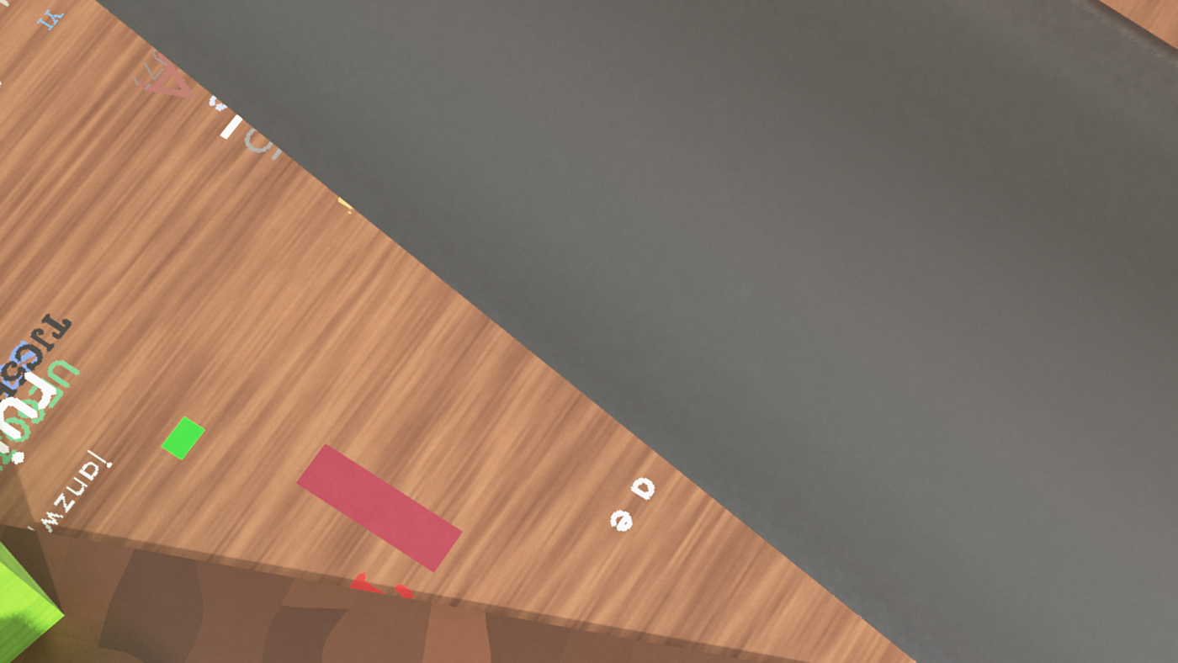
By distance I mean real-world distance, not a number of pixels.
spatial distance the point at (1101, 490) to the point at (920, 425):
2 centimetres
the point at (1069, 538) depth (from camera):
18 centimetres
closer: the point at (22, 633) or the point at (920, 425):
The point at (920, 425)
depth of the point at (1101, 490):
17 centimetres
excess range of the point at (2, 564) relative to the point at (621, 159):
26 centimetres
